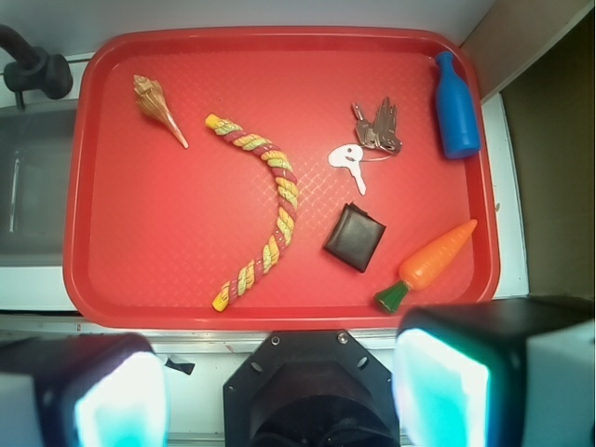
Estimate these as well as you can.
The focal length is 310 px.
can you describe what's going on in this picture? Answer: a red tray is seen from above with a handful of items spread out on it, including a shell, a twisted rope-like piece, some keys, a blue bottle, a small dark square item and a carrot. part of a sink and a dark tap show on the left, and the gripper's glowing fingers poke in at the bottom.
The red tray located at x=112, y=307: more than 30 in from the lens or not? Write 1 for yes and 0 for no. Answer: 0
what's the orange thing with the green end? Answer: it looks like a carrot, probably a toy one.
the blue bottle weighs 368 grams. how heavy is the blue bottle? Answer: the blue bottle weighs 368 grams.
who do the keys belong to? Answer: there's no way to tell from the photo who owns the keys.
